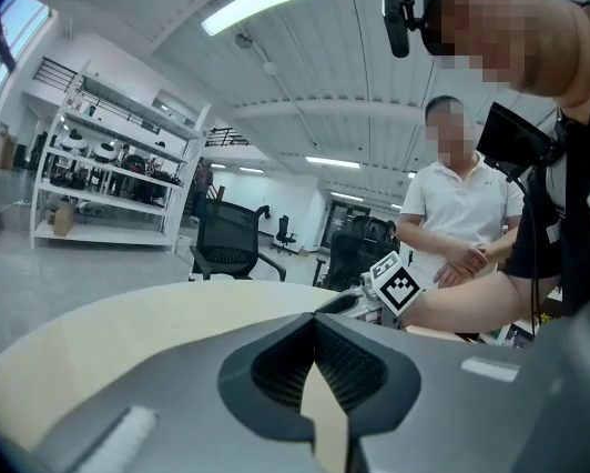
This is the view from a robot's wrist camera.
Q: What's the distance from my viewpoint to the point at column 171, row 248?
A: The camera is separated from the point at column 171, row 248 by 2.41m.
Q: What's the distance from my viewpoint to the point at column 301, row 219?
A: The camera is separated from the point at column 301, row 219 by 4.50m.
Q: What's the distance from my viewpoint to the point at column 359, row 187?
A: The camera is separated from the point at column 359, row 187 by 4.42m.
Q: What's the distance from my viewpoint to the point at column 291, row 109?
A: The camera is separated from the point at column 291, row 109 by 2.29m.
Q: What's the distance from my viewpoint to the point at column 338, row 141?
A: The camera is separated from the point at column 338, row 141 by 3.11m.
Q: What's the distance from my viewpoint to the point at column 336, row 283?
A: The camera is separated from the point at column 336, row 283 by 1.24m.
Q: For the log: distance between the point at column 171, row 248 and the point at column 359, row 187?
A: Measured point to point, the point at column 171, row 248 and the point at column 359, row 187 are 4.62m apart.
Q: How far does the point at column 238, row 224 lie from the point of view of this shot?
A: Looking through the camera, the point at column 238, row 224 is about 1.25m away.
